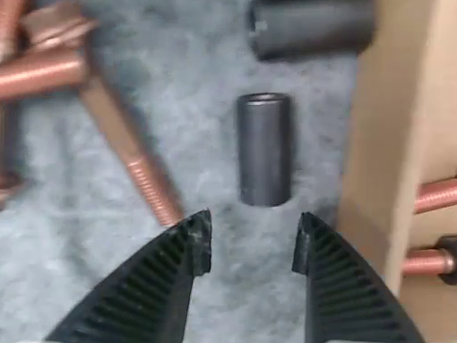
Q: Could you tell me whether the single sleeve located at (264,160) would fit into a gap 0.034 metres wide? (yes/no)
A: Yes.
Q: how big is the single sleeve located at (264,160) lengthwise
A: 3.8 centimetres.
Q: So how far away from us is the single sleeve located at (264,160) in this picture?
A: 13.4 centimetres.
